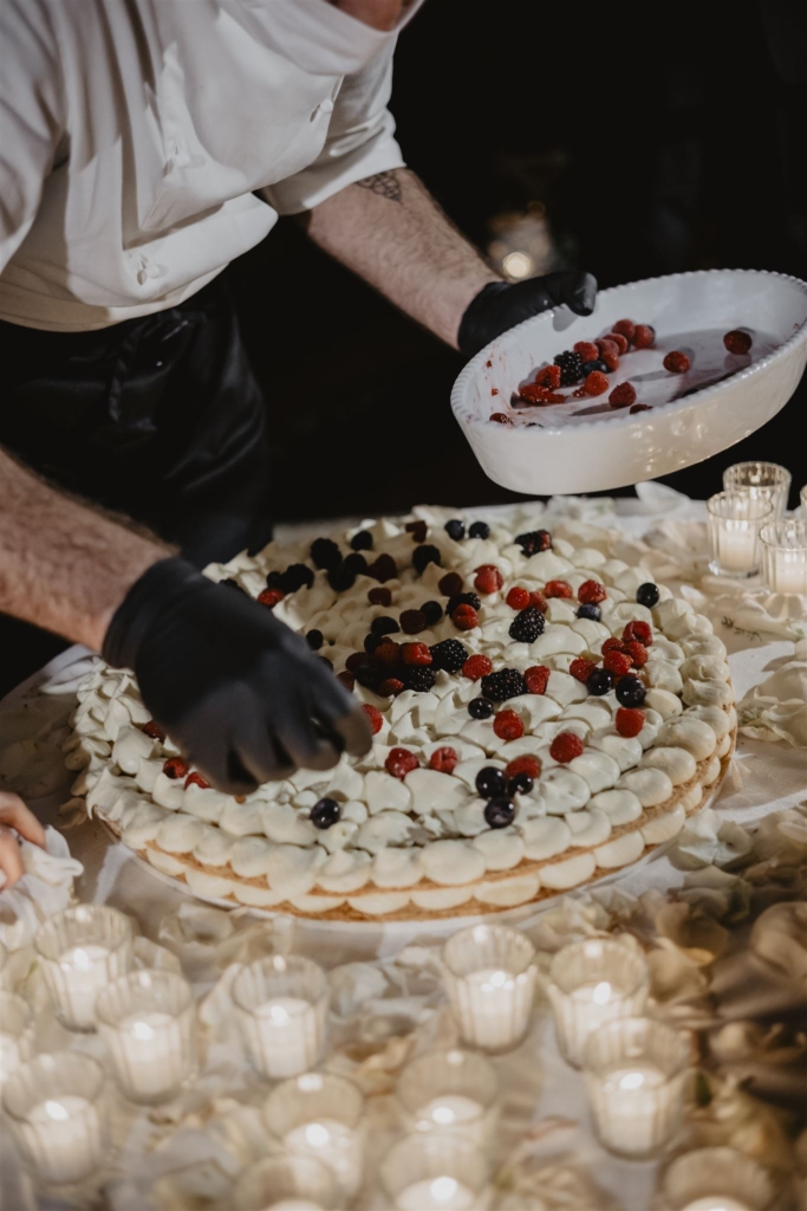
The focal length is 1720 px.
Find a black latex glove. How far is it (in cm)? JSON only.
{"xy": [232, 679], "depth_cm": 100.6}
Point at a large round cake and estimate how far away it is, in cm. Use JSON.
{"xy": [459, 721], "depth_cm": 123.1}
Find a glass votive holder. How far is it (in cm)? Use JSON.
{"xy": [149, 1033], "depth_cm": 101.0}
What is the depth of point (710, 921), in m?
1.07
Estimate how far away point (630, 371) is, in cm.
129.9
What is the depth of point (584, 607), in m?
1.33
